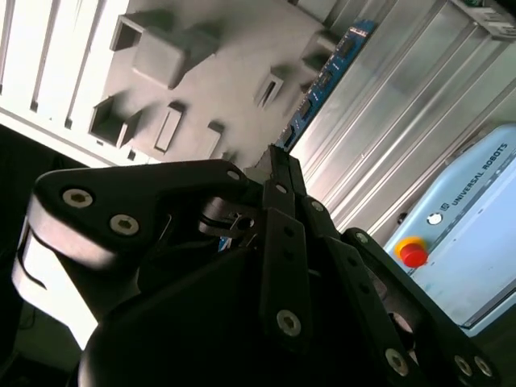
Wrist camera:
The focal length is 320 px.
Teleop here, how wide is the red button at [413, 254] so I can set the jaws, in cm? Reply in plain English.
To fit around the red button at [413, 254], the fingers should spread 2.7 cm.
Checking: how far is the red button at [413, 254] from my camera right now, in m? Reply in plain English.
The estimated depth of the red button at [413, 254] from the camera is 0.370 m.
